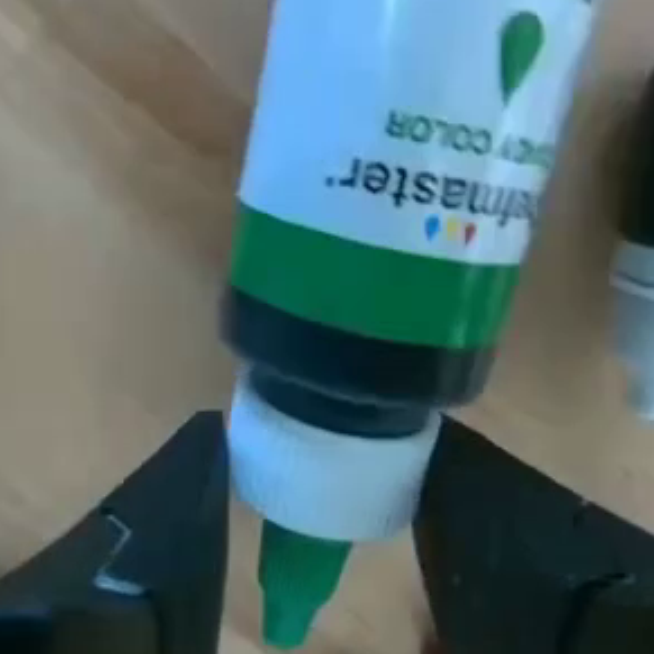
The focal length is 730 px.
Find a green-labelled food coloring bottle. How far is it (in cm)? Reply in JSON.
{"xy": [425, 151], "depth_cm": 7.5}
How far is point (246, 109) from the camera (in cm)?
10.4
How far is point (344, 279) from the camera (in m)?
0.08
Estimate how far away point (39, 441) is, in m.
0.12
